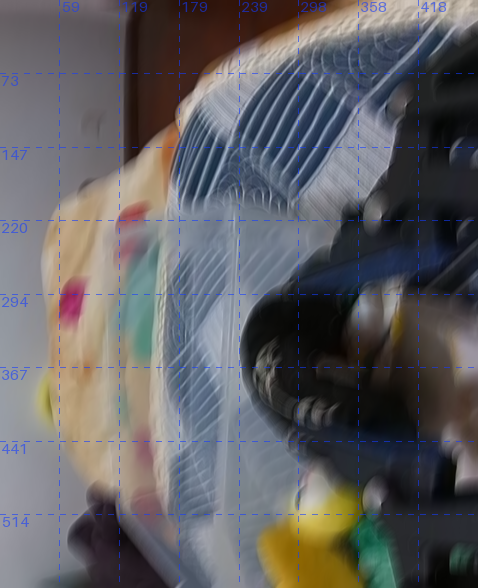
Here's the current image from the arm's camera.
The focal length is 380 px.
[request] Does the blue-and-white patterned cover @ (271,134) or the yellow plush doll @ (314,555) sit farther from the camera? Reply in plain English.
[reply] That would be the blue-and-white patterned cover.
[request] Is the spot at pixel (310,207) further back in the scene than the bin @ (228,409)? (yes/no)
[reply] yes
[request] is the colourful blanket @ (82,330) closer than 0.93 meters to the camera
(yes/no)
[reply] yes
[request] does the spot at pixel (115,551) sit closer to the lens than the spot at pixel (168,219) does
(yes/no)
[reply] no
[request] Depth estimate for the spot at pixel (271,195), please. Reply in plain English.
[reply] The spot at pixel (271,195) sits about 0.247 meters away.
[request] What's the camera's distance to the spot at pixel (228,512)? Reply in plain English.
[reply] Maybe 0.169 meters.
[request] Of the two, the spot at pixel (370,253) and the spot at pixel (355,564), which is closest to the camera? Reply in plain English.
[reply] That would be the spot at pixel (370,253).
